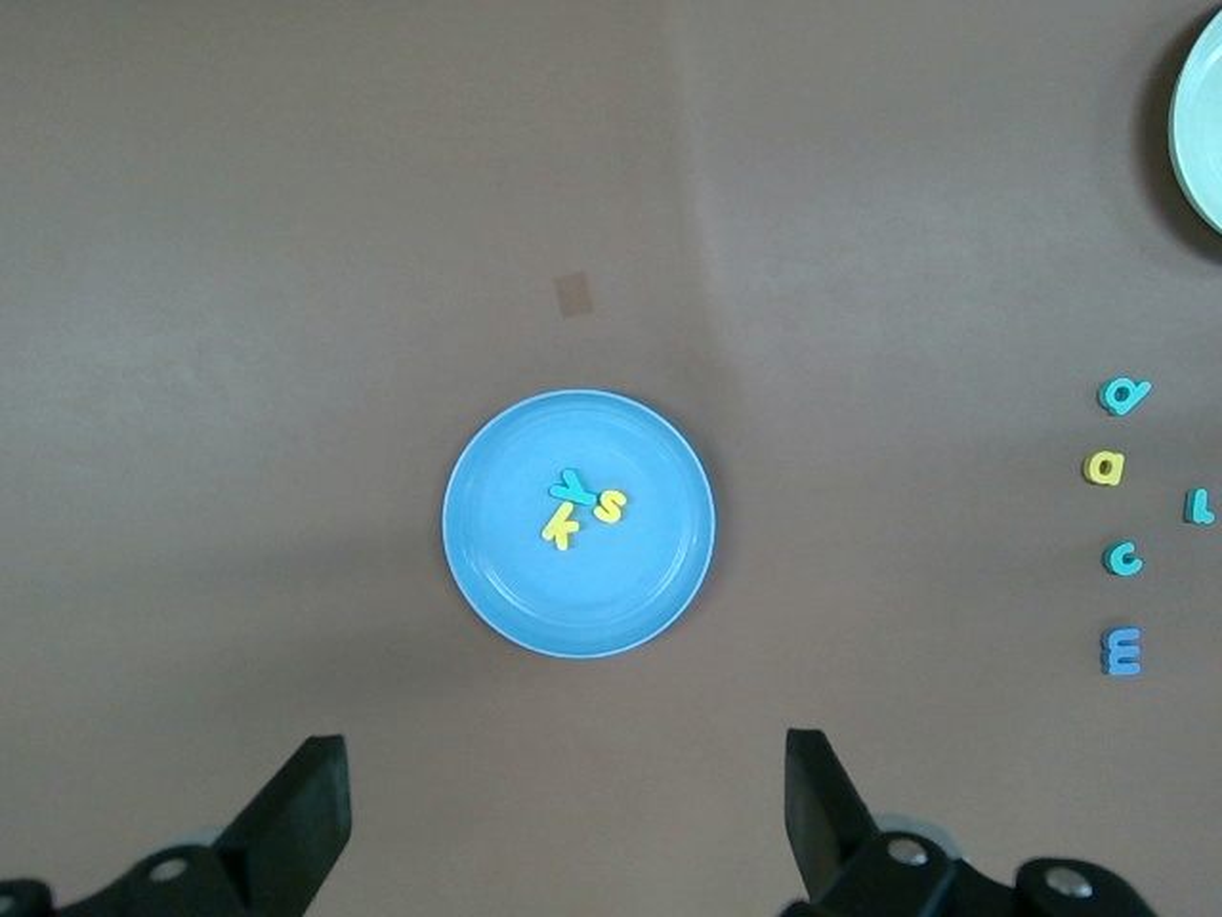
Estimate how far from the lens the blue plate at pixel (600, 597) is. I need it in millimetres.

560

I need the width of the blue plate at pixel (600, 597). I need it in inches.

7.8

